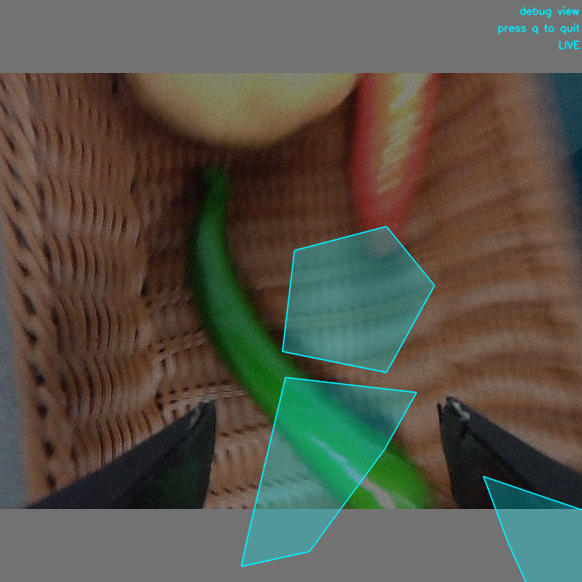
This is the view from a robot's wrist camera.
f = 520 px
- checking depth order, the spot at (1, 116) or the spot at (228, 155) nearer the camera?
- the spot at (1, 116)
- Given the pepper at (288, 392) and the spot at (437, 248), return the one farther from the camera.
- the spot at (437, 248)
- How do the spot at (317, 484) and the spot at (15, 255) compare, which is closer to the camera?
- the spot at (15, 255)
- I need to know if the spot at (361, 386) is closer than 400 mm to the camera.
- yes
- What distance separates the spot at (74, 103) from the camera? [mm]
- 199 mm
